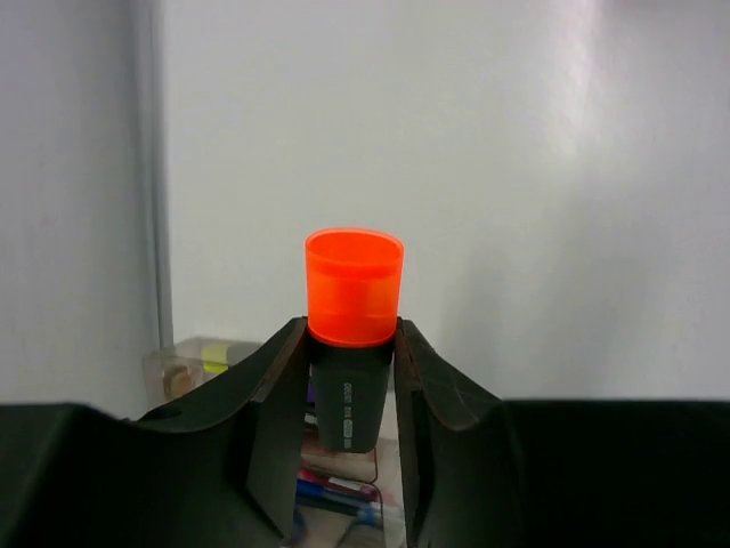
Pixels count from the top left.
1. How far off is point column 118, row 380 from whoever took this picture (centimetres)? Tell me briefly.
Point column 118, row 380 has a depth from the camera of 47.2 centimetres.
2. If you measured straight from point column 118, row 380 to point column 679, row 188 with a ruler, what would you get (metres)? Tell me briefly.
The distance from point column 118, row 380 to point column 679, row 188 is 0.526 metres.
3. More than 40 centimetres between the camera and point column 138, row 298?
Yes
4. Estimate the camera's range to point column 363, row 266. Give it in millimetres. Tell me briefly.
The estimated depth of point column 363, row 266 from the camera is 116 millimetres.
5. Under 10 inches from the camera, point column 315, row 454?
No
